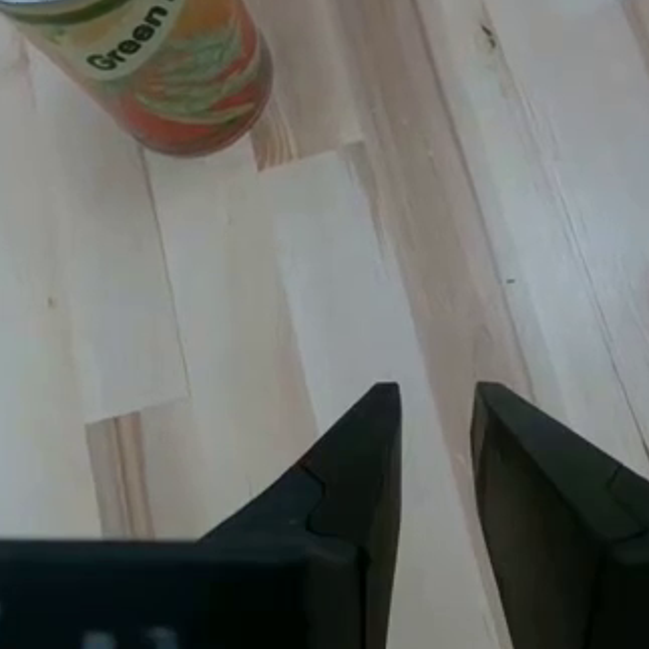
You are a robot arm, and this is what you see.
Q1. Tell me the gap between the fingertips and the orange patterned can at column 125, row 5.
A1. The orange patterned can at column 125, row 5 sits 14.3cm from the gripper's fingertips.

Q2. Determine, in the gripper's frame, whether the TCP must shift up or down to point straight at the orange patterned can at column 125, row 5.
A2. To aim directly at the orange patterned can at column 125, row 5, the end effector must shift, in its own frame, up.

